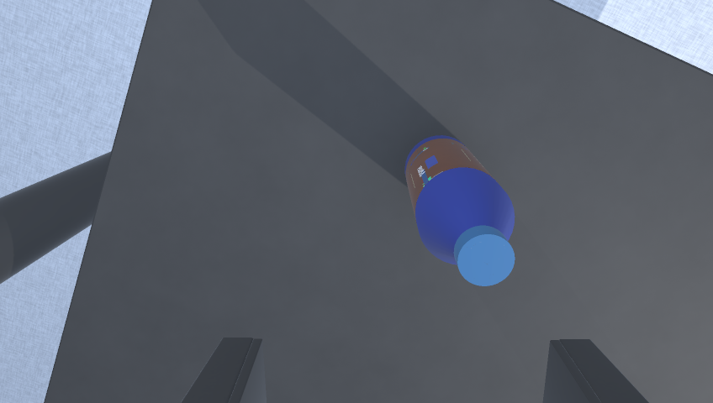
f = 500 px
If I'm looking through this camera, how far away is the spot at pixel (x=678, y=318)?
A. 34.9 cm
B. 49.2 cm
B
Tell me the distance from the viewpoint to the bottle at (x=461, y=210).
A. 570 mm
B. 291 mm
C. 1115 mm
B
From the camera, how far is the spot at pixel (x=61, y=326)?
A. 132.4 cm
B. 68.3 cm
A
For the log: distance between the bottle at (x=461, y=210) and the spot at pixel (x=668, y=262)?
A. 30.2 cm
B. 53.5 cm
A
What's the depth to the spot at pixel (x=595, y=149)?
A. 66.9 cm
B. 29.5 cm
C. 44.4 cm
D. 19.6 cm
C
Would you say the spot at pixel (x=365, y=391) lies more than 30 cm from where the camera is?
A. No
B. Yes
B
